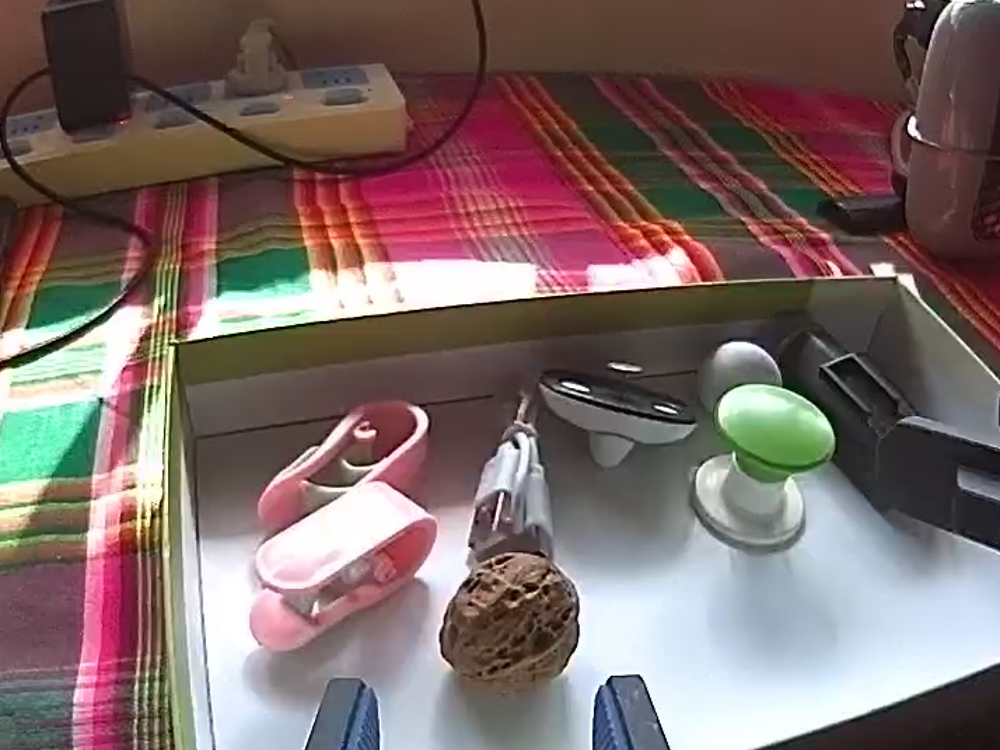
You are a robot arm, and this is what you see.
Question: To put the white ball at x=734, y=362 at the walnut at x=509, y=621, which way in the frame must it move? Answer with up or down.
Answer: down

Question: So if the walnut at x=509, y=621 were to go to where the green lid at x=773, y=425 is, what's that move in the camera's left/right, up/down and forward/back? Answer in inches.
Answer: right 3, up 2, forward 2

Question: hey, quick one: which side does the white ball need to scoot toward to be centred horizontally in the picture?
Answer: left

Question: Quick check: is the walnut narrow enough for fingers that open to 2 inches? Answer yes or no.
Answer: yes

